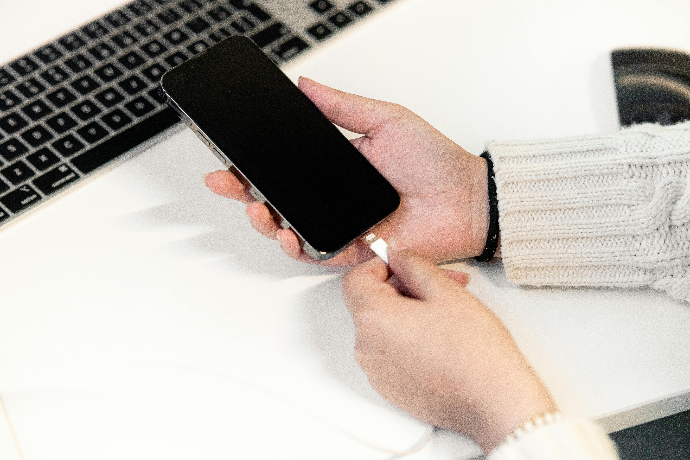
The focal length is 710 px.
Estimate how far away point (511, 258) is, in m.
0.417
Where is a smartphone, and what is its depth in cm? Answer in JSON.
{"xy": [279, 145], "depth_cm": 41.4}
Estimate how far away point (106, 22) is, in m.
0.477
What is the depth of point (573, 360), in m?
0.390
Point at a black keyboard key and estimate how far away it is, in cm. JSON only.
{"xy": [125, 140], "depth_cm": 44.1}
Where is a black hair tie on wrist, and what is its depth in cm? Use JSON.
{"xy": [491, 214], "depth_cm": 43.5}
